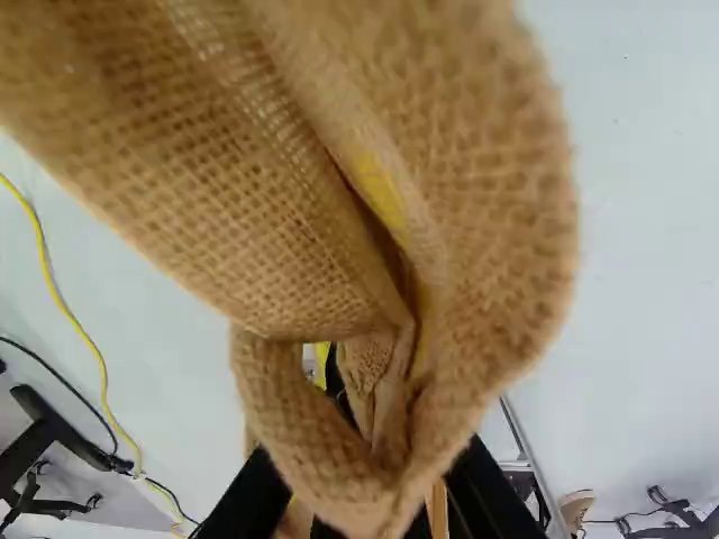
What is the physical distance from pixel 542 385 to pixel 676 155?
67.9 cm

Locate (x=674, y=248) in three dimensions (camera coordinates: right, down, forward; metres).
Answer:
(0.697, -0.071, 0.598)

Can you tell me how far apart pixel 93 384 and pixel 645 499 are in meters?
2.45

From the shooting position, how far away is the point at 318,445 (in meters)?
0.10

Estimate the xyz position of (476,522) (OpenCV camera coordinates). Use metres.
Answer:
(0.036, 0.082, 0.089)

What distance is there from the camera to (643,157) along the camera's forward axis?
50.3cm

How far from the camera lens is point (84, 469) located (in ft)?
4.25

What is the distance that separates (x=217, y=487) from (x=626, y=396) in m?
1.78

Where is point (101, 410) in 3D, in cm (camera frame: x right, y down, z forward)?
(-102.9, 50.2, 100.6)

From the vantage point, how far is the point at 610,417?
927 millimetres

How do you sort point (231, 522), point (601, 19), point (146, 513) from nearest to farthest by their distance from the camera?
point (231, 522) < point (601, 19) < point (146, 513)

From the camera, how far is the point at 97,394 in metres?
0.96

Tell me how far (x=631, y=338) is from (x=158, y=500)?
7.367ft

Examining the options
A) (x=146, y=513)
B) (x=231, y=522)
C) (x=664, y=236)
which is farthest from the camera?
(x=146, y=513)

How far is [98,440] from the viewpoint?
112.3cm

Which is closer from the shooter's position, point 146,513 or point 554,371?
point 554,371

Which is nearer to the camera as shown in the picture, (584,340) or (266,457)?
(266,457)

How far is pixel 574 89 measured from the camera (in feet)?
1.49

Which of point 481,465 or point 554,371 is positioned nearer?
point 481,465

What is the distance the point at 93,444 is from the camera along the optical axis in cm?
113.9

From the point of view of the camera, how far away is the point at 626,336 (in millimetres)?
740

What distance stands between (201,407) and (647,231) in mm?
1408

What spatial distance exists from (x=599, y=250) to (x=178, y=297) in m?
1.05
